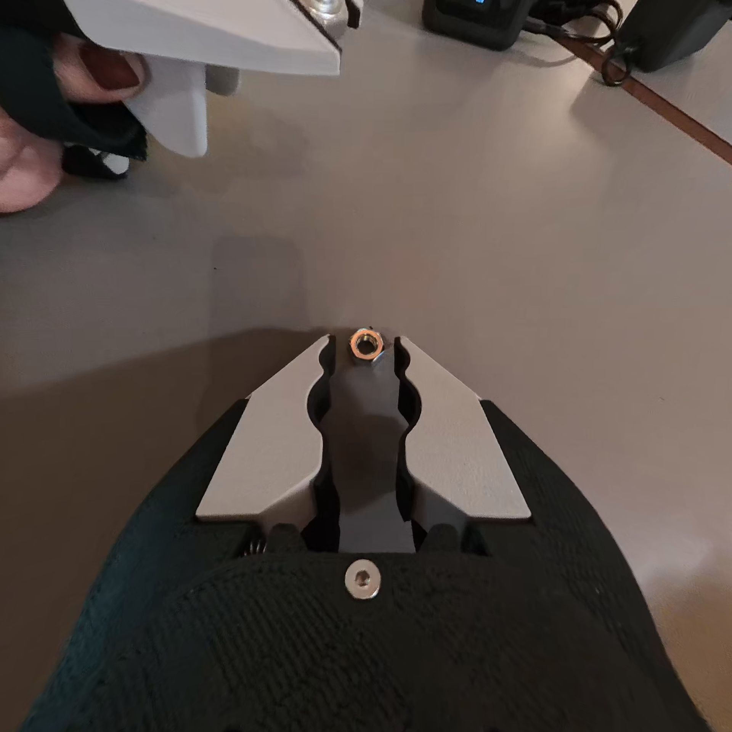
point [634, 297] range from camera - 18 cm
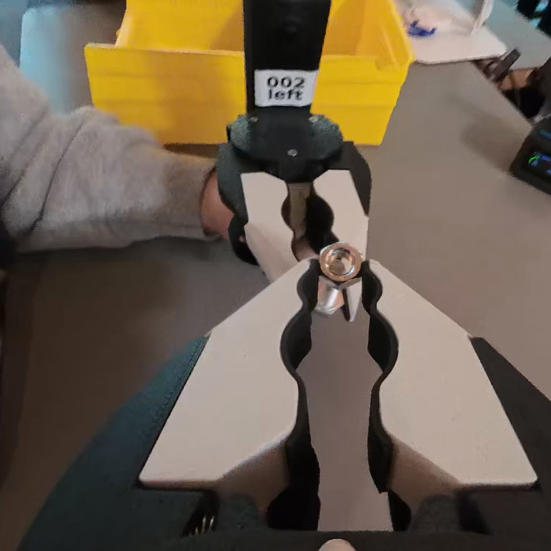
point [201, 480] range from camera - 7 cm
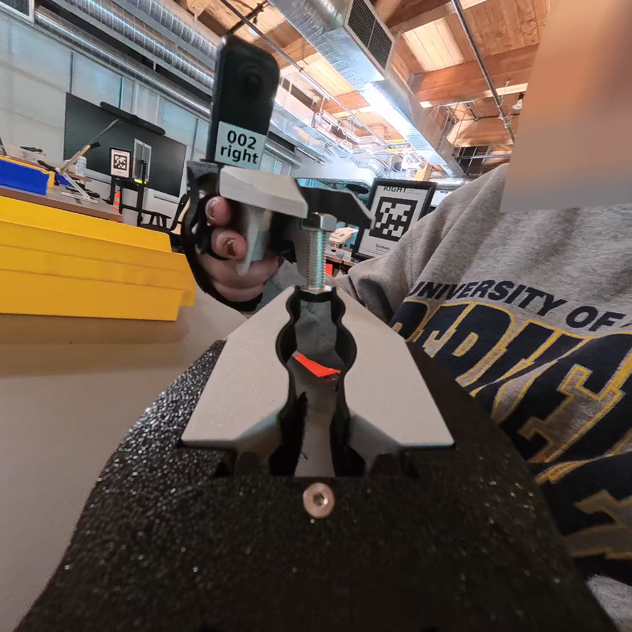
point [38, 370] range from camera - 23 cm
